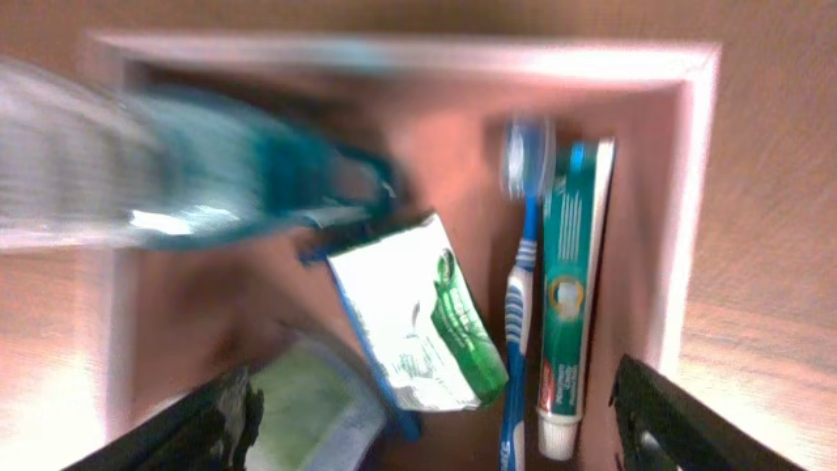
Are the gripper and the box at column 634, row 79 aligned to within 0.05 m? Reply YES or NO. -> NO.
Is the toothbrush at a distance of less than 0.09 m from the tips of the gripper fingers? Reply YES or NO. -> NO.
How far in front of the end effector tip, along its axis, is the box? -> Approximately 0.062 m.
